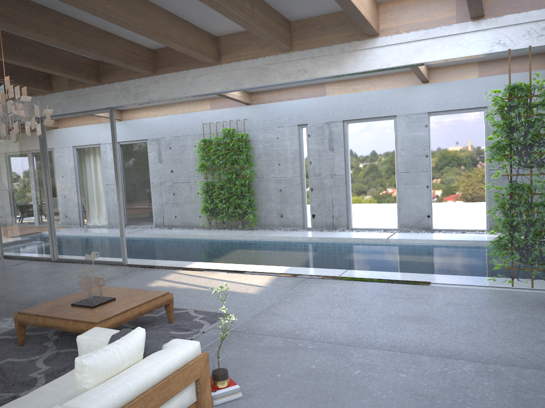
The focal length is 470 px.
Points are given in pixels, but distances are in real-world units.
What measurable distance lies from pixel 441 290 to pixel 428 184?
4582mm

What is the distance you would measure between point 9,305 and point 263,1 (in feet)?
16.4

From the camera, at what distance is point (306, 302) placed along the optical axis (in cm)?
552

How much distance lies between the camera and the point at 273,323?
4842mm

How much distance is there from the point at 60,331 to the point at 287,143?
7.32 m

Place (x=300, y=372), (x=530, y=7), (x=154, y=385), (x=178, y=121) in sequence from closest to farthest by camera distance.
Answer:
(x=154, y=385)
(x=300, y=372)
(x=530, y=7)
(x=178, y=121)

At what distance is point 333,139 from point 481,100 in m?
3.12

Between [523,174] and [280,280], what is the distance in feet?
10.8

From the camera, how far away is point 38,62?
6873mm

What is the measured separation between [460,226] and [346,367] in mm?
6896

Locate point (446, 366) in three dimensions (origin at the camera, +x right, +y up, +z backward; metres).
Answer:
(1.34, -1.26, -3.65)

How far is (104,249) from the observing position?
8507 millimetres

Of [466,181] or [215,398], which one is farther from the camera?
[466,181]

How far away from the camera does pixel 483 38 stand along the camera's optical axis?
5.32 m

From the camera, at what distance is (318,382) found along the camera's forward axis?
351cm

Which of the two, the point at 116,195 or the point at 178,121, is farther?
the point at 178,121

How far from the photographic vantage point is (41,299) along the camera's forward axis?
249 inches

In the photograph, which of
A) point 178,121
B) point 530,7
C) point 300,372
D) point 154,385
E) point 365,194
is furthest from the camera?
point 178,121

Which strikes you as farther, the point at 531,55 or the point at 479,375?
the point at 531,55

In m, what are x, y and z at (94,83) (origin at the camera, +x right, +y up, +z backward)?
(-2.98, 2.02, -7.91)

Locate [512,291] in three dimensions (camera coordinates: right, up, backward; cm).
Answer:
(277, -102, -545)

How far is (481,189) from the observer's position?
9.48 metres

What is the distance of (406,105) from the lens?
9888 millimetres
